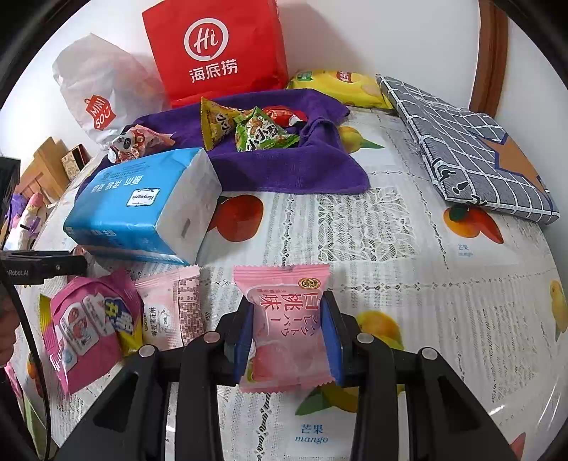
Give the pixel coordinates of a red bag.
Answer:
(217, 50)

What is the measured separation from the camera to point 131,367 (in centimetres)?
5.1

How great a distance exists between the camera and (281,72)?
0.937 ft

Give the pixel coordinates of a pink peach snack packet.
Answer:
(284, 319)

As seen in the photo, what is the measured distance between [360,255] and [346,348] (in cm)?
8.8

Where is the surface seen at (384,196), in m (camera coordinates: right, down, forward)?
(0.086, -0.040, 0.179)

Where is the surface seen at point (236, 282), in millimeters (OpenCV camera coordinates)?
(-28, 23, 115)

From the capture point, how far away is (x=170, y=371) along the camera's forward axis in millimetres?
61

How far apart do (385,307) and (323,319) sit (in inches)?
2.03

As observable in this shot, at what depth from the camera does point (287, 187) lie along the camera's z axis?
0.189 meters

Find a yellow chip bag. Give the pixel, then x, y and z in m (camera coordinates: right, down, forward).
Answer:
(337, 85), at (0.082, -0.263, 0.294)

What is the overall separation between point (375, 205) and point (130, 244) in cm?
19.9

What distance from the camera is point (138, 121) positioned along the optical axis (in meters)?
0.294

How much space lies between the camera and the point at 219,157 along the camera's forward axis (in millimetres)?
176

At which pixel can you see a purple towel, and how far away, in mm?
[284,170], 179 mm

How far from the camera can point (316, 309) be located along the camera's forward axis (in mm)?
107

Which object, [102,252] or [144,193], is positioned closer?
[144,193]

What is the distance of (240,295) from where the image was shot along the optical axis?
14.0 centimetres

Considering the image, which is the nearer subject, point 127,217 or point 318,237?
point 127,217

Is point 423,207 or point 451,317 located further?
point 423,207

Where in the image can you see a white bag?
(103, 89)

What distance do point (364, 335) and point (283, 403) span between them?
0.064 meters

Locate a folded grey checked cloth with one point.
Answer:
(472,153)
